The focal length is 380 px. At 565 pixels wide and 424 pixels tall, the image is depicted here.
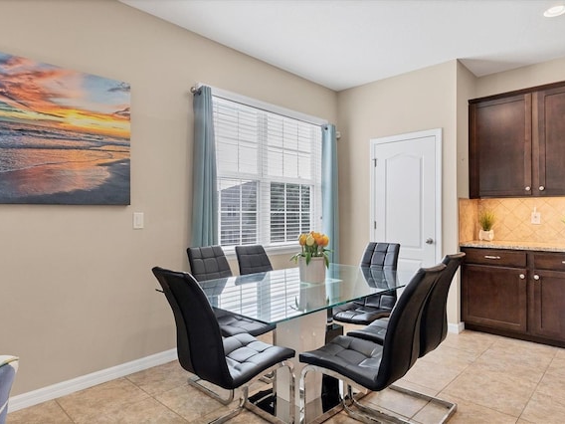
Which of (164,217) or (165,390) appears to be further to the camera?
(164,217)

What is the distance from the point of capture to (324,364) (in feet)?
6.42

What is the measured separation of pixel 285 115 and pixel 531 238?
3.05 m

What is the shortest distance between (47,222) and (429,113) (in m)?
3.79

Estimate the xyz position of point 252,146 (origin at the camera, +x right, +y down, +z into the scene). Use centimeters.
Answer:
(-32, -68, 394)

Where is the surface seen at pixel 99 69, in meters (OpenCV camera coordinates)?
(-1.34, -1.05, 2.77)

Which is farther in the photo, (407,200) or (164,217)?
(407,200)

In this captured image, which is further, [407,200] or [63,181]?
[407,200]

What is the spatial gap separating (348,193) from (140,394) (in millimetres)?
3342

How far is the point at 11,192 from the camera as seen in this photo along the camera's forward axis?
7.66 ft

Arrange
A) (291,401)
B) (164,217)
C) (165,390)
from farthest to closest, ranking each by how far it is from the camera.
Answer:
(164,217) → (165,390) → (291,401)

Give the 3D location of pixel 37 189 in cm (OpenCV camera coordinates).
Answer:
(-158, -14, 243)

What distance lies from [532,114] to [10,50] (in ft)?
14.9

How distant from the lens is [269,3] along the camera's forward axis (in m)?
2.87

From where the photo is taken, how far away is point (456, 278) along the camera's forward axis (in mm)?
4004

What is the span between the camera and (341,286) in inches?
101

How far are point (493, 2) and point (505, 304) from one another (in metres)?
2.75

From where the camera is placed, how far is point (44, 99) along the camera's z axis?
2455 millimetres

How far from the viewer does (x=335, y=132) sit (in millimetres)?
4804

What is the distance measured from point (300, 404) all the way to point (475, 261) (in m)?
2.68

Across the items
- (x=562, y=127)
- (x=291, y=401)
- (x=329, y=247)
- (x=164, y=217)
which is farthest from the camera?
(x=329, y=247)

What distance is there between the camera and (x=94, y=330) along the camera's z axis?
8.96ft

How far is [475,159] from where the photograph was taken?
424 cm
